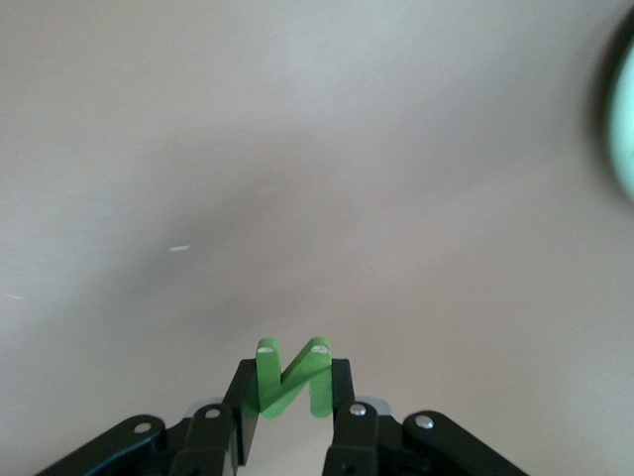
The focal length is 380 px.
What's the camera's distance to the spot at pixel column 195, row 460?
The camera is 8.8 centimeters from the spot at pixel column 195, row 460.
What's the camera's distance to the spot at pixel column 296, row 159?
The camera is 28.4 centimeters from the spot at pixel column 296, row 159.
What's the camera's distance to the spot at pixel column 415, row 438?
The camera is 10.3 centimeters from the spot at pixel column 415, row 438.
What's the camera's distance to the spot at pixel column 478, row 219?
The camera is 31.3 centimeters from the spot at pixel column 478, row 219.
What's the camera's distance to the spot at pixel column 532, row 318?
The camera is 34.8 centimeters from the spot at pixel column 532, row 318.
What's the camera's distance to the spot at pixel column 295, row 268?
The camera is 31.1 centimeters from the spot at pixel column 295, row 268.
